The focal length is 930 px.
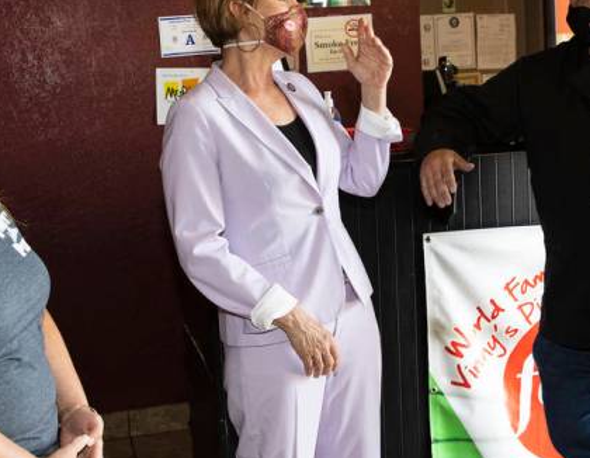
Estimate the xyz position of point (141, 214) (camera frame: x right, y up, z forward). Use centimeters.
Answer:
(-64, 6, 384)

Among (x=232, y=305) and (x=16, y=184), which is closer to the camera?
(x=232, y=305)

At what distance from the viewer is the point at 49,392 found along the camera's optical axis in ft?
5.28

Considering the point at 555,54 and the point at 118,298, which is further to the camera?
the point at 118,298

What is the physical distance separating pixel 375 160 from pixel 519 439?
105cm

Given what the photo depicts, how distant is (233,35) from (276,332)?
670mm

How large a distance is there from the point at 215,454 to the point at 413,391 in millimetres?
600

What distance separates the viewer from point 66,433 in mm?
1653

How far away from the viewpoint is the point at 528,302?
2751mm

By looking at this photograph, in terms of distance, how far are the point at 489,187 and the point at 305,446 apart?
1.00 metres

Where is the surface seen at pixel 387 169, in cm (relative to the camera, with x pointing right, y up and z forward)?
(23, 15, 233)

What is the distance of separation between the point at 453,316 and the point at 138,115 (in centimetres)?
168

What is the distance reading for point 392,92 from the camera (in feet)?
13.0

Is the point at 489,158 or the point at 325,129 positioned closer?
the point at 325,129

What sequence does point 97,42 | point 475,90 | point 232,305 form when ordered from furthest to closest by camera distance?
point 97,42, point 475,90, point 232,305

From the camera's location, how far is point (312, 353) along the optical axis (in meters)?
2.00

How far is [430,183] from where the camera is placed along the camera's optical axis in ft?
7.70

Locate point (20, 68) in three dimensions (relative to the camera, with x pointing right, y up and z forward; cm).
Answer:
(-108, 63, 361)

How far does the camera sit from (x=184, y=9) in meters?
3.71

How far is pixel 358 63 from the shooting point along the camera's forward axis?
2154 mm

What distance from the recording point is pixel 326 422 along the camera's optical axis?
2.22m

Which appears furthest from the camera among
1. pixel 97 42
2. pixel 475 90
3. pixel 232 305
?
pixel 97 42

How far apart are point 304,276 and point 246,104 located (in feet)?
1.32
